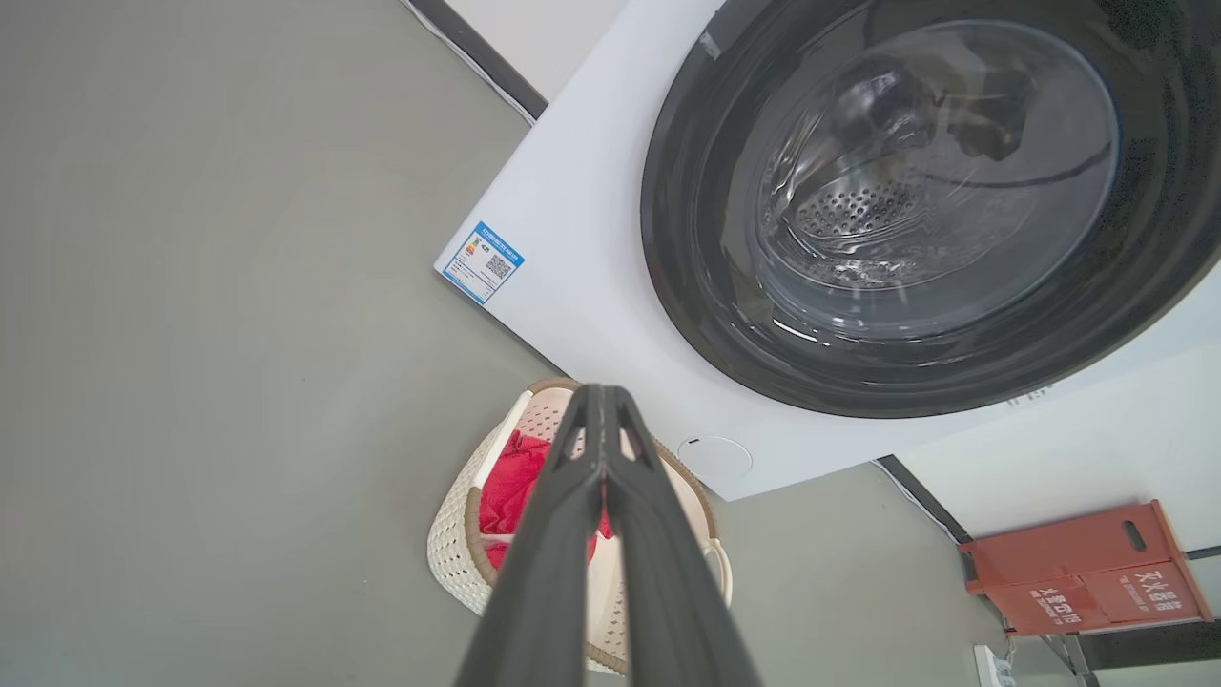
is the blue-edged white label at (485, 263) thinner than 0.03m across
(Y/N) N
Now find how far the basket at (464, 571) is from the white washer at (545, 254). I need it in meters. 0.334m
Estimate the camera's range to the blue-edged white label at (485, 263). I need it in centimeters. 58.0cm
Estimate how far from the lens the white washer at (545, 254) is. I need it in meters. 0.543m
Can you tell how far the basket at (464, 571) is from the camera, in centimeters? 38.4cm
